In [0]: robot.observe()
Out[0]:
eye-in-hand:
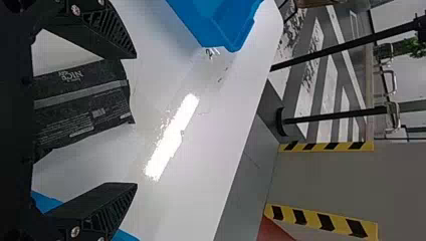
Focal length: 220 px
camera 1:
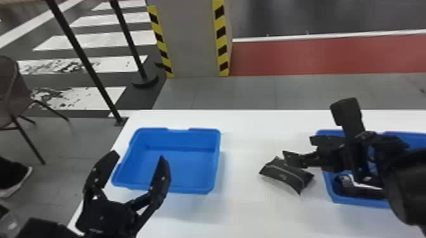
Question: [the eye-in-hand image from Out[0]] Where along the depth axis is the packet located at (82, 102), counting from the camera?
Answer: approx. 0.23 metres

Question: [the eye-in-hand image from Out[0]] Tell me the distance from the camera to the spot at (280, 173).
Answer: approx. 1.99 metres

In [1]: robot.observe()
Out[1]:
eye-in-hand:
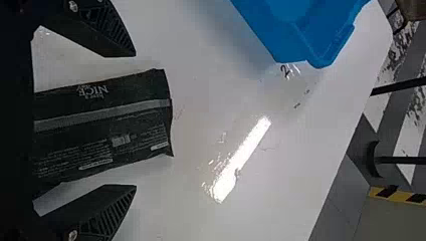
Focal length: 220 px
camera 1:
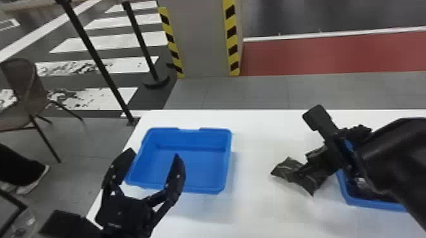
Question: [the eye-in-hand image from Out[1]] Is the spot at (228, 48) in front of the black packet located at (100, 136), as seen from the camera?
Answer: no

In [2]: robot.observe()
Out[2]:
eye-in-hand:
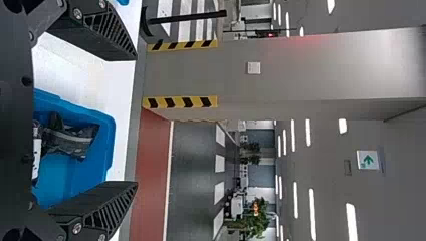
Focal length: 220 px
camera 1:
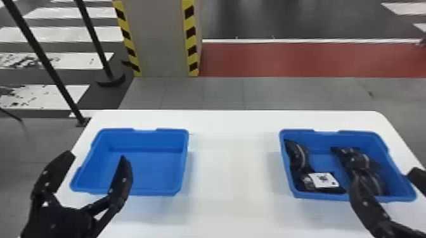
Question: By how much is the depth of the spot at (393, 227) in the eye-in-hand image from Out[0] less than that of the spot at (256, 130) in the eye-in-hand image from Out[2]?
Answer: 10.84 metres

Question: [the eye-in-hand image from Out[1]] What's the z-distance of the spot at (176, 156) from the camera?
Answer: approx. 0.23 metres

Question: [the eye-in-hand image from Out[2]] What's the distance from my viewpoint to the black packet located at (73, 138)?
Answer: approx. 0.46 metres

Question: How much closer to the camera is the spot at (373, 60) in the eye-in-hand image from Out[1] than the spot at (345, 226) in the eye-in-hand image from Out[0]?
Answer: 0.97 metres

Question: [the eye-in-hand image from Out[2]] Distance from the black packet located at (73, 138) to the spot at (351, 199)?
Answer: approx. 4.05 metres

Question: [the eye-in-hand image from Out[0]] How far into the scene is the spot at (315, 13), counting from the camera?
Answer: approx. 3.71 metres

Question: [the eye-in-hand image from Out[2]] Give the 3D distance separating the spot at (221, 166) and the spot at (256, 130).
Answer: approx. 4.96 metres

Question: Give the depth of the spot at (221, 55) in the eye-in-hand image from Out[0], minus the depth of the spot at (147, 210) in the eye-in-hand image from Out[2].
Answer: -2.10 metres

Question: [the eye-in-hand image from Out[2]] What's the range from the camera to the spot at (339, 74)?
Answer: approx. 1.99 metres

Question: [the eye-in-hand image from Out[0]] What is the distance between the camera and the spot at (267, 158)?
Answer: approx. 2.02 metres

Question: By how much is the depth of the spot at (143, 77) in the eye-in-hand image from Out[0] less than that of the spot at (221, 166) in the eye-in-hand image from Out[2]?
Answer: 7.42 metres

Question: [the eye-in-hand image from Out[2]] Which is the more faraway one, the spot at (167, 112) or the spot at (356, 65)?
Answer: the spot at (167, 112)

